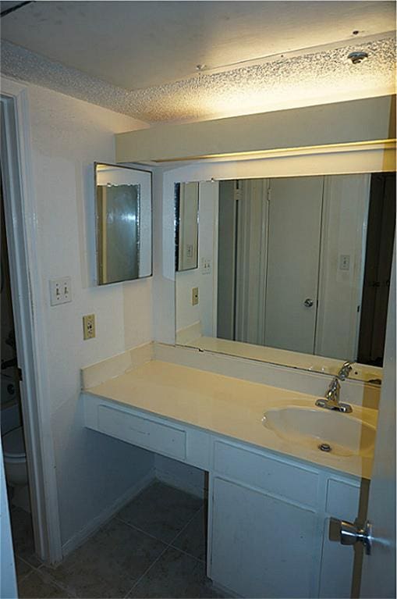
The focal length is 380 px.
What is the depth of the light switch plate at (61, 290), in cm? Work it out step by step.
Edges: (60, 278), (60, 305)
True size ~ 11.7 cm
Size in pixels = 305 - 278 = 27 px
Distance from the camera = focal length * true size / size in pixels = 380 * 11.7 / 27 = 164.7 cm
